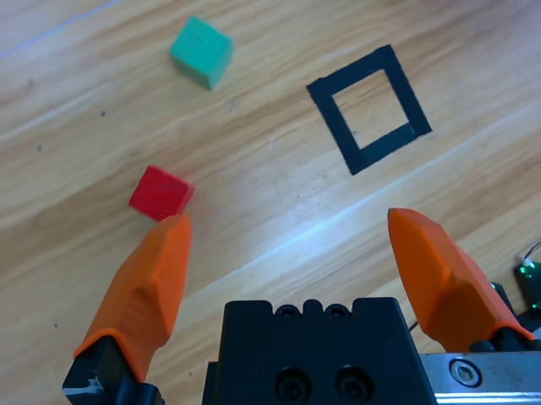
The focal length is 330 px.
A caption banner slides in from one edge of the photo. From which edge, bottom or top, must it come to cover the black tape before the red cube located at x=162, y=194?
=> top
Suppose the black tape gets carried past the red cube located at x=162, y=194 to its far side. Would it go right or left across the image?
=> left
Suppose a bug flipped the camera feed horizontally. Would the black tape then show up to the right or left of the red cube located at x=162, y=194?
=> left
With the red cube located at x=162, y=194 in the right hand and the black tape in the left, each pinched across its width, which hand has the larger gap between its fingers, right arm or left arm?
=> left arm
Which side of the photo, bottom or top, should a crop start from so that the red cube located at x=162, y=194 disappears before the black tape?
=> bottom
